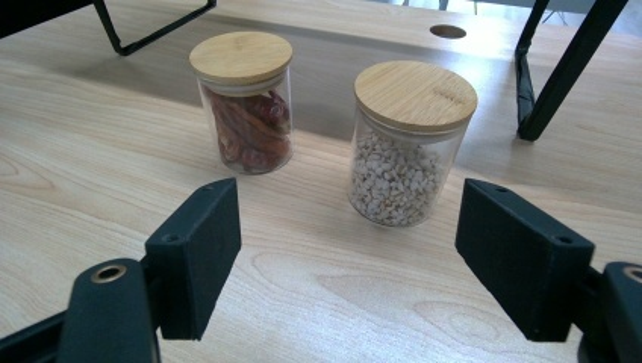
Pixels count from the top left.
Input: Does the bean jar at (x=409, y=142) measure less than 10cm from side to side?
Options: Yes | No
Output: Yes
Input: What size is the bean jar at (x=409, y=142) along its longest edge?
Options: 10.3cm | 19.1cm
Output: 10.3cm
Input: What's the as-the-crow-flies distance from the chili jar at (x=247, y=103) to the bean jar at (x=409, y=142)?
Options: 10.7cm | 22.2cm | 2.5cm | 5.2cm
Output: 10.7cm
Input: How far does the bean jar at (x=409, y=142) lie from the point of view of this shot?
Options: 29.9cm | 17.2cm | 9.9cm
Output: 17.2cm
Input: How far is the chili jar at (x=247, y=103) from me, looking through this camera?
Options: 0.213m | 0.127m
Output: 0.213m
